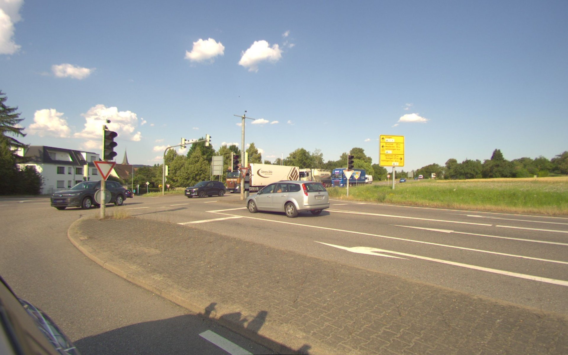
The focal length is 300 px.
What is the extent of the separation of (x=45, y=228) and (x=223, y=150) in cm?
5007

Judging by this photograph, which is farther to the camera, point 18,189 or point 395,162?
point 18,189

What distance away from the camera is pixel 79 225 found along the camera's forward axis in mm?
9765

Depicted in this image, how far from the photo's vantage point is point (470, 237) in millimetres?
7697

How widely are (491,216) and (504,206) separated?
316 cm

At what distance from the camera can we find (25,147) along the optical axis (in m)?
50.9

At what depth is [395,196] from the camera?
19521 millimetres

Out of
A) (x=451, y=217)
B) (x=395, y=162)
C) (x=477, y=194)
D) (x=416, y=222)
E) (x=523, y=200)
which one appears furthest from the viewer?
(x=395, y=162)

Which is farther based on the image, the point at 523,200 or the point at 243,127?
the point at 243,127

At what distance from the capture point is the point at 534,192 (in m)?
15.3

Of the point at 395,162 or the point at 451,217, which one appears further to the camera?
the point at 395,162

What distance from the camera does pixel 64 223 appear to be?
35.9 ft

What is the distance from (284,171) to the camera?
4810 centimetres

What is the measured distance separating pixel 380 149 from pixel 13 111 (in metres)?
61.3

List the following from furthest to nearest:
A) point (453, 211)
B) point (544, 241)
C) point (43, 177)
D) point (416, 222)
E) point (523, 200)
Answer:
point (43, 177)
point (523, 200)
point (453, 211)
point (416, 222)
point (544, 241)

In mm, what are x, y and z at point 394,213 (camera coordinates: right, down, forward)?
(5351, 1658, 13778)

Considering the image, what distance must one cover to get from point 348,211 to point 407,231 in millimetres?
5650

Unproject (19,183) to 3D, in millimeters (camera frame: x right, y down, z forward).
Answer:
(-45475, 1143, 51508)

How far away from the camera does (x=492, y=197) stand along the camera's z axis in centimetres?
1619

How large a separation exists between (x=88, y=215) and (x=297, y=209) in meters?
9.99

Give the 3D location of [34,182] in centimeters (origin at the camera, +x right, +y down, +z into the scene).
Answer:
(-4467, 104, 5376)

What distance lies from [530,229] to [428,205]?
7.26 meters

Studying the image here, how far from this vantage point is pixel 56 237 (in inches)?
312
